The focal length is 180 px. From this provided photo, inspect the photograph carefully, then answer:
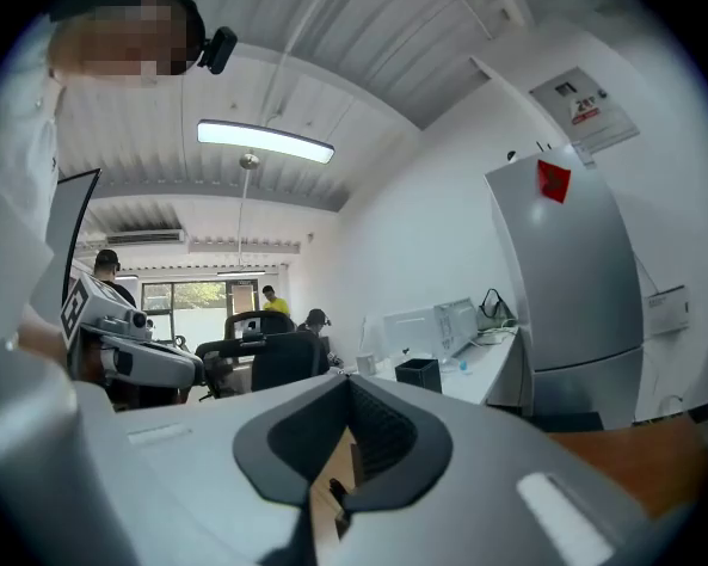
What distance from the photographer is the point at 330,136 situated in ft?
5.329

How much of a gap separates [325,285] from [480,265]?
2.495m

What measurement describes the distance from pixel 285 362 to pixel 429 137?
2.190 meters

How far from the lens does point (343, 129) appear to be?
1555 millimetres

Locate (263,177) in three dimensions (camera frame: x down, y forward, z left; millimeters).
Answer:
(-1374, 1988, 1171)

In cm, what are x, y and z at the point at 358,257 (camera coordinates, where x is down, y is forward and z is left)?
(-34.8, 241.4, -6.5)

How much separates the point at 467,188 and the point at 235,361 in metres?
1.860

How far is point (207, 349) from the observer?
0.556m

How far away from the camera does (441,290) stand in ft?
4.879

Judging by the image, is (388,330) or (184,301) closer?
(388,330)

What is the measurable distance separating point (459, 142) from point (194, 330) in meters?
5.859

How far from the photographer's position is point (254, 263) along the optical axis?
14.599 ft

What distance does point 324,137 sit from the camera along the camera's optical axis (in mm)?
1625

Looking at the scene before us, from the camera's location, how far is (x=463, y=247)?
4.294 ft

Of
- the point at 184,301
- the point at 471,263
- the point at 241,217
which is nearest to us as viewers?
the point at 471,263

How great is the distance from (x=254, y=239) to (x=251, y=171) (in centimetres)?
190.7

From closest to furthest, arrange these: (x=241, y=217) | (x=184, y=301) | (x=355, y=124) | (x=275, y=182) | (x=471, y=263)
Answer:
(x=471, y=263) < (x=355, y=124) < (x=275, y=182) < (x=241, y=217) < (x=184, y=301)

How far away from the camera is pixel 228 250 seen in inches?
130.34

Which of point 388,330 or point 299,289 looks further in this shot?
point 299,289

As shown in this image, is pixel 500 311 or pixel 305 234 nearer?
pixel 500 311

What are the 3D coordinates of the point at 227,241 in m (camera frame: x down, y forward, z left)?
(-0.872, 3.275, 2.662)

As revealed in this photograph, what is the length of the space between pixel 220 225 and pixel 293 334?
3155 millimetres

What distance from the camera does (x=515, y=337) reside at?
0.755m
